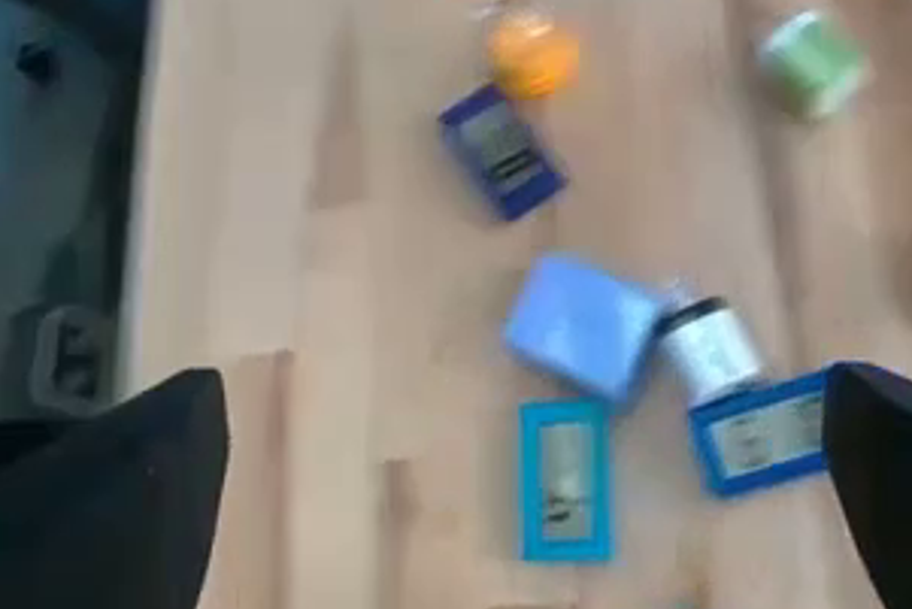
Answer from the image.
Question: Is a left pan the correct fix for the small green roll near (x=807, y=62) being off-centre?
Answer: no

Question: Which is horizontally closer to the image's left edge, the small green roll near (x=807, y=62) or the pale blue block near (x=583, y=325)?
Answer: the pale blue block

